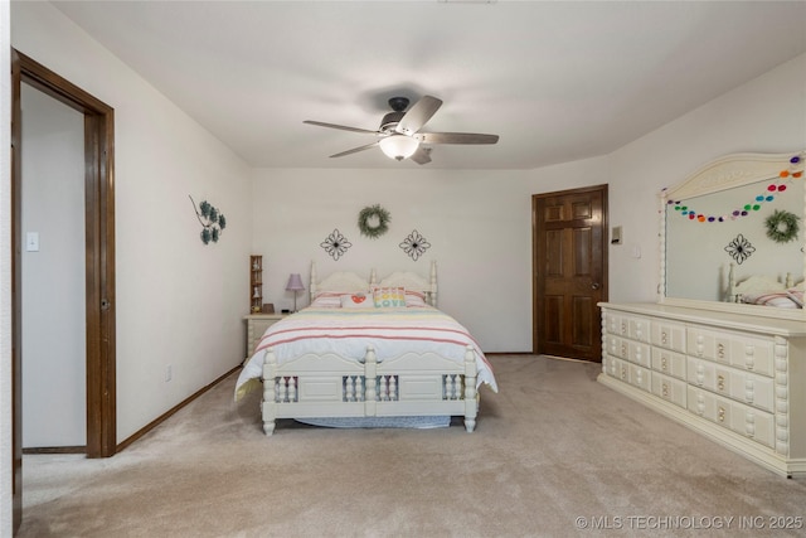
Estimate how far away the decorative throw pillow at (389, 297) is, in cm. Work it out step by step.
Edges: (372, 297), (405, 297)
Physical span ≈ 36.5 cm
Span in the image = 405 − 372 = 33 px
Focal length ≈ 390 px
Depth = focal length × physical span ÷ span in the image = 390 × 36.5 ÷ 33 = 431.4 cm
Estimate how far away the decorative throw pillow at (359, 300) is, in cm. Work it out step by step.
Edges: (340, 301), (373, 301)
Physical span ≈ 37.3 cm
Span in the image = 373 − 340 = 33 px
Depth = focal length × physical span ÷ span in the image = 390 × 37.3 ÷ 33 = 440.8 cm
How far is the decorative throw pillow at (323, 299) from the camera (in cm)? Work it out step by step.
Edges: (309, 305), (340, 305)
Physical span ≈ 36.1 cm
Span in the image = 340 − 309 = 31 px
Depth = focal length × physical span ÷ span in the image = 390 × 36.1 ÷ 31 = 454.2 cm
